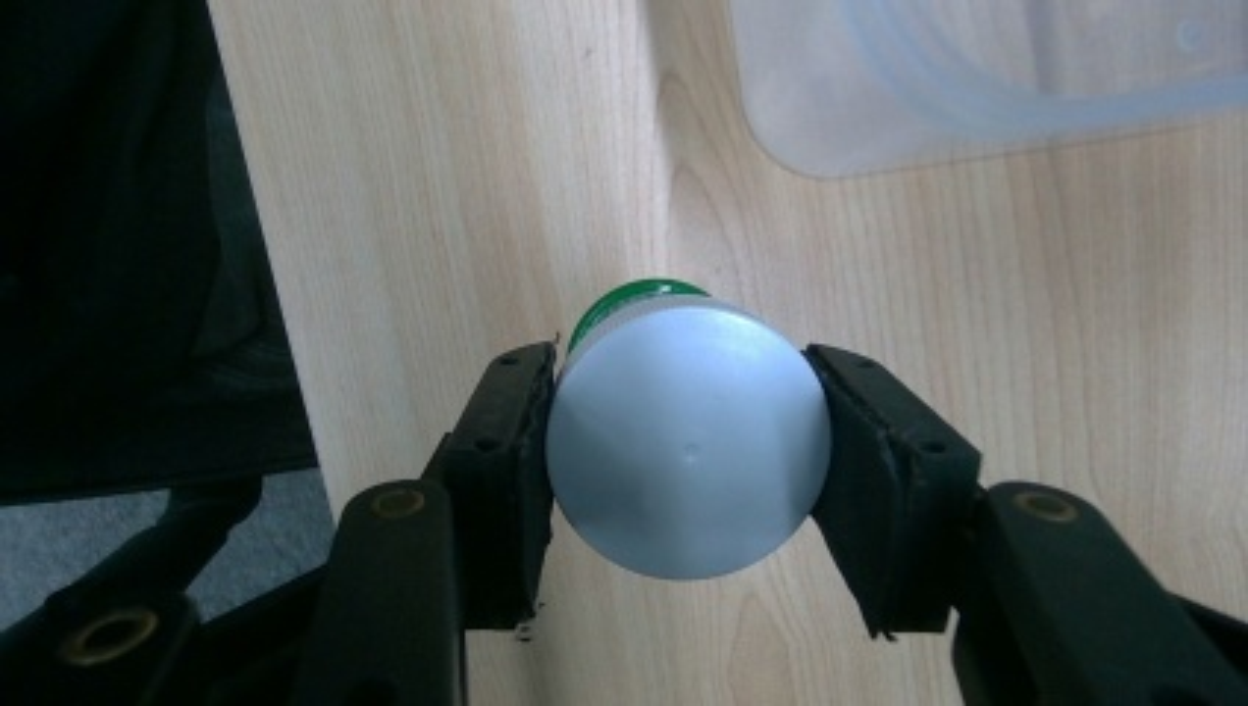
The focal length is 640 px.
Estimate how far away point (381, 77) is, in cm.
19.6
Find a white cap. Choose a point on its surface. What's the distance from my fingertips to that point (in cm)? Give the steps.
Where the fingertips would meet: at (673, 389), depth ≈ 11.2 cm
White cap: at (690, 425), depth ≈ 8.3 cm
Forward = object depth - fingertip depth = 8.3 - 11.2 = -2.9 cm
Right of the fingertips ≈ 0.0 cm
Down from the fingertips ≈ 0.3 cm
Total distance = √(forward² + right² + down²) = √((-2.9)² + 0.0² + 0.3²) = 2.9 cm
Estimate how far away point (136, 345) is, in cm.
29.4
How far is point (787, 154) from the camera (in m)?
0.204
